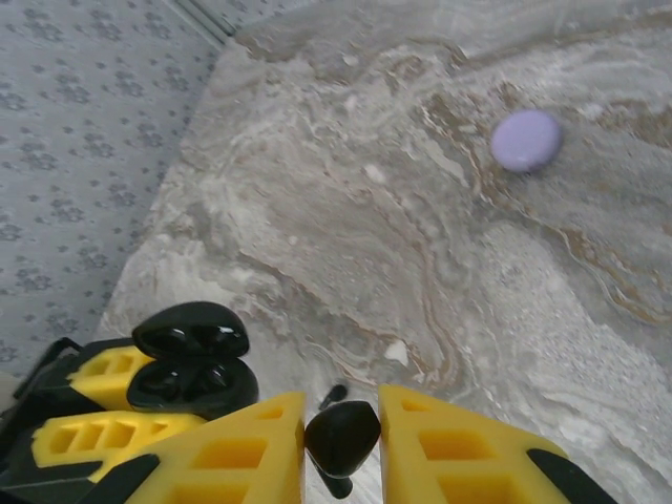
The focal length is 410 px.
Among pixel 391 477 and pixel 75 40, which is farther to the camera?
pixel 75 40

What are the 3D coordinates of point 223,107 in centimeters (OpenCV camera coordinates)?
(-18.4, -23.1, 65.5)

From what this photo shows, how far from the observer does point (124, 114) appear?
66.9cm

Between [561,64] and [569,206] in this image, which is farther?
[561,64]

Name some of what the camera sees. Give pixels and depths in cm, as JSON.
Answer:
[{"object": "open case", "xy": [195, 362], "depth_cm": 16.3}]

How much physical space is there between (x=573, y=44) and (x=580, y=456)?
0.305 m

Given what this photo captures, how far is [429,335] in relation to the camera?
31.9cm

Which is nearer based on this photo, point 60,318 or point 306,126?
point 306,126

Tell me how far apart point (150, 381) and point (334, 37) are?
0.505m

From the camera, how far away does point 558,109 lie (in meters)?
0.318

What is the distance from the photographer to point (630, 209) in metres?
0.265

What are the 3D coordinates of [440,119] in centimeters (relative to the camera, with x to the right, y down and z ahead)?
(9.6, -12.4, 38.5)

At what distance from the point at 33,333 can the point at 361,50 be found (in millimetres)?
631

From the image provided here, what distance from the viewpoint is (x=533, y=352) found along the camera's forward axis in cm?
27.1

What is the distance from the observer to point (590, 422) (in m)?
0.240

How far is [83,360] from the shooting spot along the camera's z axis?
0.187m

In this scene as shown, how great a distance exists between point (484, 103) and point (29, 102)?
610 mm

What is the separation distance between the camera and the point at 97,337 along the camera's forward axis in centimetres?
63.7
